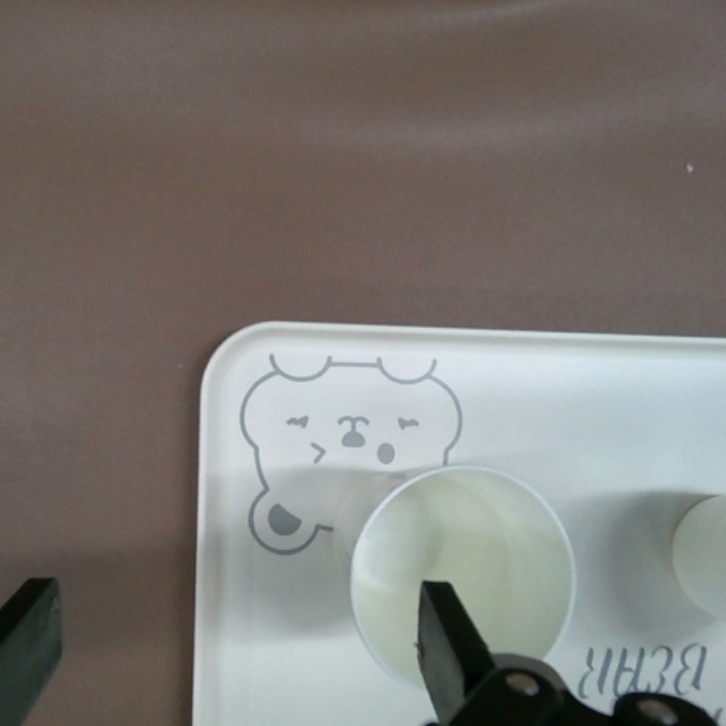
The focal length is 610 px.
The gripper's remaining advance to be level with the cup at pixel (470, 526) is 11.3 centimetres.
The lateral offset of the cup at pixel (470, 526) from the gripper fingertips is 9.8 centimetres to the right.
